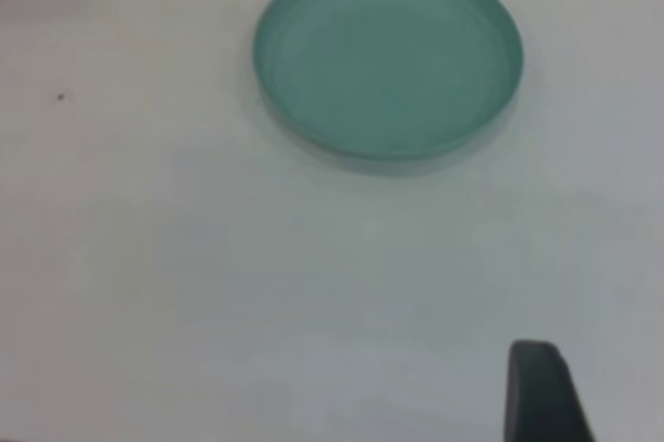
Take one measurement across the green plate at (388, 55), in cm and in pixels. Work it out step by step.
Actual span ≈ 20.0 cm
Edge pixels: (254, 57), (522, 57)
Apparent span = 522 - 254 = 268 px
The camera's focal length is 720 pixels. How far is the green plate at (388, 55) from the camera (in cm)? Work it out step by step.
Distance from the camera = focal length * actual span / apparent span = 720 * 20.0 / 268 = 53.7 cm
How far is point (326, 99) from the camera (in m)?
0.537
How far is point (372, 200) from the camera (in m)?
0.500
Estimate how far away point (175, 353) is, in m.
0.440
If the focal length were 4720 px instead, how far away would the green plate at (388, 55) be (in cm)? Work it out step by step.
Distance from the camera = focal length * actual span / apparent span = 4720 * 20.0 / 268 = 352.2 cm
